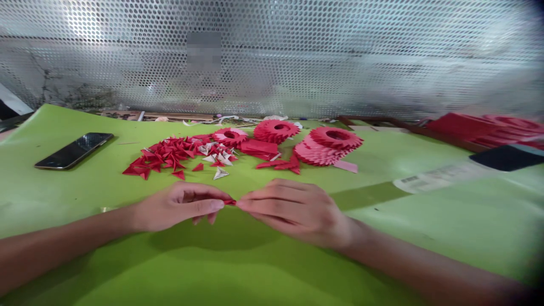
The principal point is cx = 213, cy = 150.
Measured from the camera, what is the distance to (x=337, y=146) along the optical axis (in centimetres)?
27.3

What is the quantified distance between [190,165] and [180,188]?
0.440 ft

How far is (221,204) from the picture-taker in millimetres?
168

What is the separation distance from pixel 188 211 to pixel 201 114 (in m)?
0.488

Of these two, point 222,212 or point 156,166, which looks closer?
point 222,212

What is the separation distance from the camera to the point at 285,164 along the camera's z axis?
31.6cm

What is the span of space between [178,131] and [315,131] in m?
0.366

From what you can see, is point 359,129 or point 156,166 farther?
point 359,129

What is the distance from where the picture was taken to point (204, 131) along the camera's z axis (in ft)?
1.431

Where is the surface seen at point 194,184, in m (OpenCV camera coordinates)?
(-0.027, 0.063, 0.190)

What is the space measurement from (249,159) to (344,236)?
0.224 meters

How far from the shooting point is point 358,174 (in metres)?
0.311

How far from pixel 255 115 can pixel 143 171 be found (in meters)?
0.518

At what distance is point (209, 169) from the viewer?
0.303 metres

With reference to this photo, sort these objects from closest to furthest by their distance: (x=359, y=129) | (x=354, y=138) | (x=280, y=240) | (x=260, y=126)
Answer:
(x=280, y=240) < (x=354, y=138) < (x=260, y=126) < (x=359, y=129)

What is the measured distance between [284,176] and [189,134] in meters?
0.299

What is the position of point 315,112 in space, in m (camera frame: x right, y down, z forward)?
(0.498, -0.246, 0.657)

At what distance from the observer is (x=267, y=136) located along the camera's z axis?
368 mm

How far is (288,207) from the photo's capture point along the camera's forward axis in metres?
0.134

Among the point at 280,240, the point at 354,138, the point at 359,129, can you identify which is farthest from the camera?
the point at 359,129

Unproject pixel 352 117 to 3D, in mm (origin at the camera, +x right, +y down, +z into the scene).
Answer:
(570, -183, 554)

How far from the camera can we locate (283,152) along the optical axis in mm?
371
